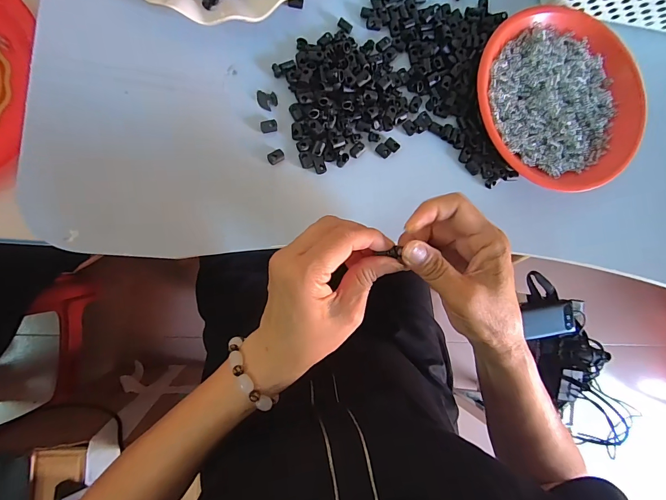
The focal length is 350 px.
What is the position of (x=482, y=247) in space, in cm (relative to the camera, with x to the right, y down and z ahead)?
(10.9, -0.2, 25.5)

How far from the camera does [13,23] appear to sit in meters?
0.346

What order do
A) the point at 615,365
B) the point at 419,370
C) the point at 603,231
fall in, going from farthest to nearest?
the point at 615,365
the point at 603,231
the point at 419,370

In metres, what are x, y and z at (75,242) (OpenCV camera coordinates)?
(-0.210, -0.006, 0.286)

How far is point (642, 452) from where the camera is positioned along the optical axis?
138.2cm

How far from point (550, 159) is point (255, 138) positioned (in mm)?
305

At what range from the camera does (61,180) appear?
279 mm

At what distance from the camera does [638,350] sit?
1238mm

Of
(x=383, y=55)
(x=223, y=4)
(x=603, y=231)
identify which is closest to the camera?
(x=223, y=4)

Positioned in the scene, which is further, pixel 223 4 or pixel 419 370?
pixel 419 370

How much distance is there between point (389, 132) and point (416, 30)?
0.109 meters

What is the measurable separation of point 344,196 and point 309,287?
148 mm

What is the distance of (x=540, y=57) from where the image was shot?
371 mm

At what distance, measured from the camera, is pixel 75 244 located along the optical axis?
28.6 centimetres

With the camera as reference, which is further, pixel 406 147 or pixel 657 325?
pixel 657 325

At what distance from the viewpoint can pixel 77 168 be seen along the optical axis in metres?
0.283

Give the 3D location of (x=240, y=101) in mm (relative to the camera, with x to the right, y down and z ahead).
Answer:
(-86, -137, 326)

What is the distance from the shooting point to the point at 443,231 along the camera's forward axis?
276 millimetres

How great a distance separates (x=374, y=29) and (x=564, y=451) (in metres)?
0.444

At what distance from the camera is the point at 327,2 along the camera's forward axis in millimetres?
351

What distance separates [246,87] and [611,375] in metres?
1.691

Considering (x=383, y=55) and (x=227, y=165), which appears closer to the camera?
(x=227, y=165)

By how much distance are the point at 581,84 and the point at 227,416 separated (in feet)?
1.574
